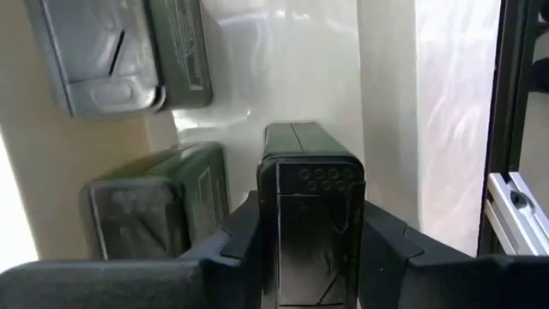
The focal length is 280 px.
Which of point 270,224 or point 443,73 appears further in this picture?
point 443,73

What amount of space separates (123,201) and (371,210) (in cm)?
7.5

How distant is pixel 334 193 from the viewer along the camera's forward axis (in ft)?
0.264

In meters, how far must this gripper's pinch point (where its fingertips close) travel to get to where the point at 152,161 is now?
0.062

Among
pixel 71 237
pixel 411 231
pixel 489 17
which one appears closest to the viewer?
pixel 411 231

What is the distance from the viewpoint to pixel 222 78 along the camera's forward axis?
15.9cm

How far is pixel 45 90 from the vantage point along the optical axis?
9.2cm

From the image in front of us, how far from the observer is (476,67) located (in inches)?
5.93

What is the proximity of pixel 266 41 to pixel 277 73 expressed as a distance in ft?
0.060

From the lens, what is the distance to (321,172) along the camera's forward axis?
0.261ft

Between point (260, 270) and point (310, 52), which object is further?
point (310, 52)

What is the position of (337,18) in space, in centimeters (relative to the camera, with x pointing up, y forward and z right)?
(7.8, 15.5, 3.4)

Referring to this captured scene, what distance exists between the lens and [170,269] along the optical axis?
3.5 centimetres

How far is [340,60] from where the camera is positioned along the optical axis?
160 millimetres

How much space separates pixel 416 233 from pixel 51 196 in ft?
0.370

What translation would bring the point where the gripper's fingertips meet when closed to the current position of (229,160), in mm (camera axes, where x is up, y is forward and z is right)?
(17, 60, -39)

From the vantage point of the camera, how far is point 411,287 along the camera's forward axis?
55 mm

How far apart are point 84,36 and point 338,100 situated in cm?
12.6

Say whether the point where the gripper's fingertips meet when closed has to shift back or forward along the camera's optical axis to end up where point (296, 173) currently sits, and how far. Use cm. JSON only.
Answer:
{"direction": "back", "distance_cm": 3.0}

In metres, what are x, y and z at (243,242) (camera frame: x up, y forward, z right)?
(-0.020, 0.065, -0.008)

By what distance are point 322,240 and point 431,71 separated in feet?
0.388

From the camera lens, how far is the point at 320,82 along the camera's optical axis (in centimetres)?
16.2

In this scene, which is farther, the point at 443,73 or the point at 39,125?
the point at 443,73

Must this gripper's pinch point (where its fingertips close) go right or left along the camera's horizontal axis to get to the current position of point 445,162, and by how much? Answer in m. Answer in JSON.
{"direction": "right", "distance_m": 0.085}

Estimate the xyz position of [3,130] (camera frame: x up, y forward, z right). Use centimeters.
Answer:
(0.8, 8.0, -8.0)

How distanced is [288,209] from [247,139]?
9.2 cm

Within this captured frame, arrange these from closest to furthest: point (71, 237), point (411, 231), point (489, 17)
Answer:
point (411, 231) → point (71, 237) → point (489, 17)
